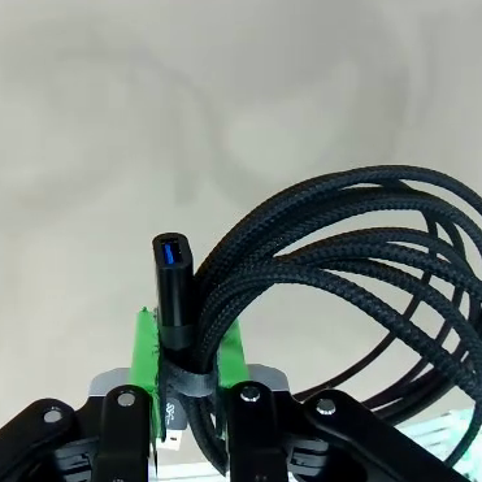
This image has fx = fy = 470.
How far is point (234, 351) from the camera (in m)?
0.13
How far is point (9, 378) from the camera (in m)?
0.31
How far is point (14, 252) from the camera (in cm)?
28.0
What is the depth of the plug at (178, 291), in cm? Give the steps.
Actual span ~ 1.0 cm
Edges: (158, 293), (193, 290)
Apparent span = sqrt((193 - 158)**2 + (293 - 290)**2) = 35 px
Distance = focal length * actual span / apparent span = 470 * 1.0 / 35 = 13.4 cm
